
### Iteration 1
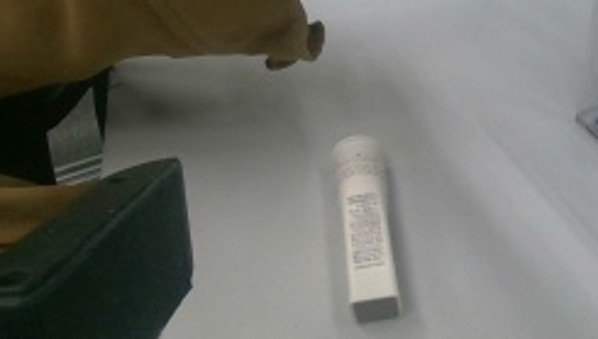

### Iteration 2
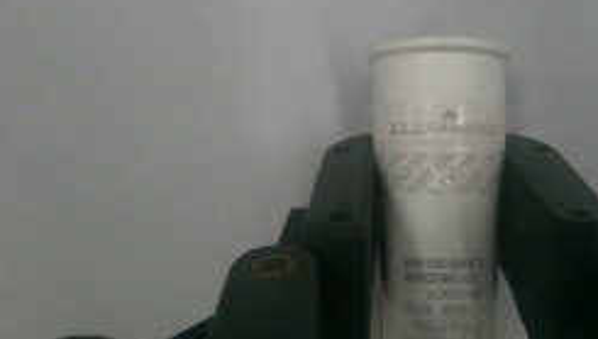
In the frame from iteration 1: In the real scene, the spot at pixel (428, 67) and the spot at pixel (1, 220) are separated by 10 inches, point to point.

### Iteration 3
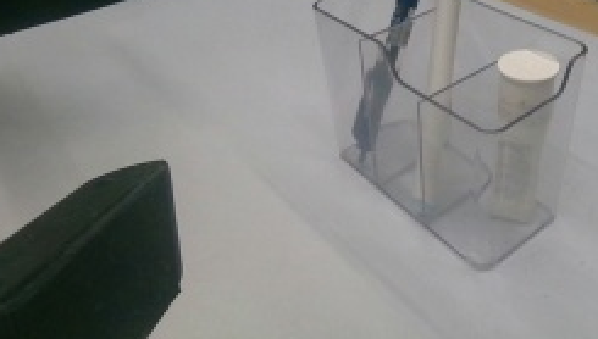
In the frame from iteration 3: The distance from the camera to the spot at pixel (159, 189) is 3 inches.
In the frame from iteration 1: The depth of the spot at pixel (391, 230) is 10 inches.
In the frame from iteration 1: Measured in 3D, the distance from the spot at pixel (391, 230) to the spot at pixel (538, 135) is 4 inches.
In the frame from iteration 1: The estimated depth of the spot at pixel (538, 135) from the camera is 11 inches.
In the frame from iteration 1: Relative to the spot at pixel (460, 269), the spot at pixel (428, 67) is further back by 4 inches.
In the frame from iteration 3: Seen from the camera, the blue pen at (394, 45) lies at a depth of 10 inches.
